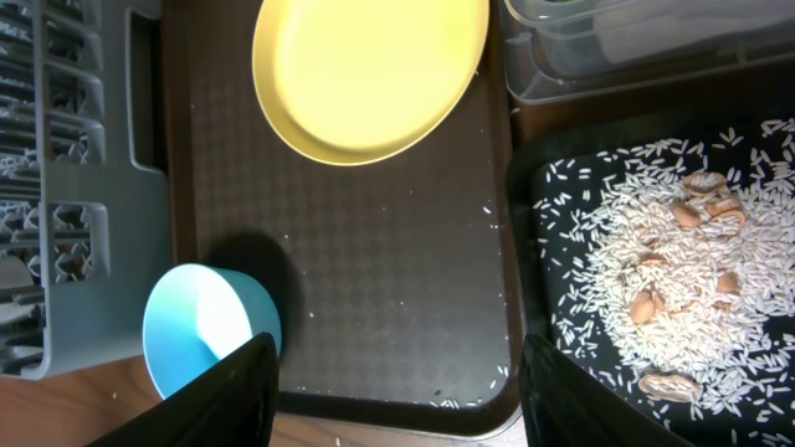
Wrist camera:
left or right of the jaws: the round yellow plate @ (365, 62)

That's left.

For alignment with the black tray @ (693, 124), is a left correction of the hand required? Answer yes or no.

no

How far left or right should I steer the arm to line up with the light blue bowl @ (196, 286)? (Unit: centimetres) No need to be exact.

Around 17 cm left.

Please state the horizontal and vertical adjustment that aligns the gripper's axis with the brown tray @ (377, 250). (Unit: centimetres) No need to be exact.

It's 1 cm left and 7 cm down.

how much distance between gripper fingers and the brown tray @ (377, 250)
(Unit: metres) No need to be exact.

0.20 m away.

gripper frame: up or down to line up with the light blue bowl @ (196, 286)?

Go down.

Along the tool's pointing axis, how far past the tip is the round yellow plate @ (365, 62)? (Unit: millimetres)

I'd say 247 mm.

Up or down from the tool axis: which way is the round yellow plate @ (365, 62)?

The gripper should go up.

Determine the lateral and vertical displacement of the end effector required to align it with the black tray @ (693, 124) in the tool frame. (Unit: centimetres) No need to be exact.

Shift 16 cm right and 3 cm up.

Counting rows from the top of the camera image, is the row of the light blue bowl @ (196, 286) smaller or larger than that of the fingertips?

The row number is smaller for the light blue bowl @ (196, 286).

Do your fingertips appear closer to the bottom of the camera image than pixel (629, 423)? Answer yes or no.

No.

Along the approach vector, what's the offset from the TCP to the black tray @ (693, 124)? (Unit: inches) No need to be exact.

Still 6 in.

